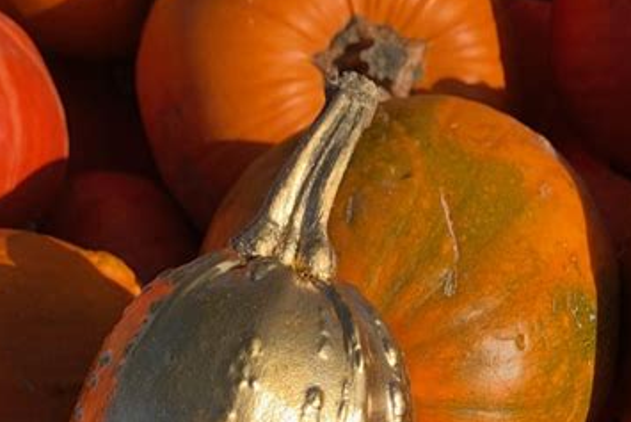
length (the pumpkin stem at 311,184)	8 cm
